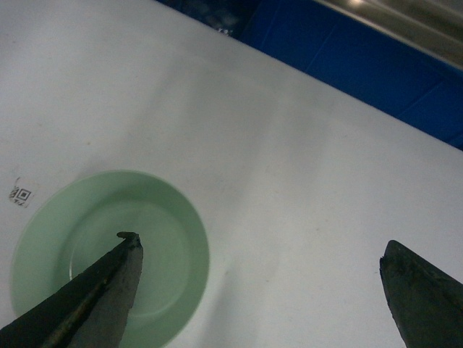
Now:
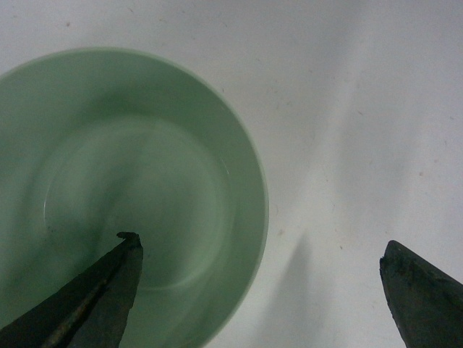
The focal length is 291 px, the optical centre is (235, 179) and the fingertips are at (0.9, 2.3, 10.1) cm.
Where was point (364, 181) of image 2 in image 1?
[281, 235]
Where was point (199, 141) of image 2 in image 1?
[173, 216]
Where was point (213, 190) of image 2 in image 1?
[182, 247]
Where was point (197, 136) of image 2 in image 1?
[171, 213]
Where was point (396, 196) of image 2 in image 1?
[302, 245]
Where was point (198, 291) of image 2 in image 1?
[168, 317]
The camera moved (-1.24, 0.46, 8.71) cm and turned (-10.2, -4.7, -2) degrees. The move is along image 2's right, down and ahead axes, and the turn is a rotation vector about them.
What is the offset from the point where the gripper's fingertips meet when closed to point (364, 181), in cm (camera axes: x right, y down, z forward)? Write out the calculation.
Same point in image 1: (281, 235)
Lens distortion: small
Corrected for the turn = (281, 235) rotated by (10.2, 4.7, 2) degrees = (304, 185)
Shift in x = 304 − 364 = -60 px
Pixels from centre = 304 − 235 = 69 px
Depth = (focal length × move right − pixels from centre × move ahead) ÷ shift = (291 × (-1.24) − 69 × 8.71) ÷ (-60) = (-360.84 − 600.99) ÷ (-60) = -961.83 ÷ (-60) = 16.0 cm
Right of the camera = (x − centre x) × depth ÷ focal length = (364 − 235) × 16.0 ÷ 291 = 7.1 cm
Down from the camera = (y − centre y) × depth ÷ focal length = (181 − 179) × 16.0 ÷ 291 = 0.1 cm
From the fingertips = (right, down, depth) − fingertips = (7.1, 0.1, 16.0) − (0.9, 2.3, 10.1) = (6.2, -2.2, 5.9) cm
Between the fingers? no
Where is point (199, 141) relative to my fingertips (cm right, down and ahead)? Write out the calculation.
Same point in image 1: (173, 216)
Lens distortion: small
Corrected for the turn = (173, 216) rotated by (10.2, 4.7, 2) degrees = (198, 162)
Shift in y = 162 − 141 = 21 px
Pixels from centre = 162 − 179 = -17 px
Depth = (focal length × move down − pixels from centre × move ahead) ÷ shift = (291 × 0.46 − (-17) × 8.71) ÷ 21 = (133.86 − (-148.07)) ÷ 21 = 281.93 ÷ 21 = 13.4 cm
Right of the camera = (x − centre x) × depth ÷ focal length = (199 − 235) × 13.4 ÷ 291 = -1.7 cm
Down from the camera = (y − centre y) × depth ÷ focal length = (141 − 179) × 13.4 ÷ 291 = -1.7 cm
From the fingertips = (right, down, depth) − fingertips = (-1.7, -1.7, 13.4) − (0.9, 2.3, 10.1) = (-2.6, -4.0, 3.3) cm
Between the fingers? no
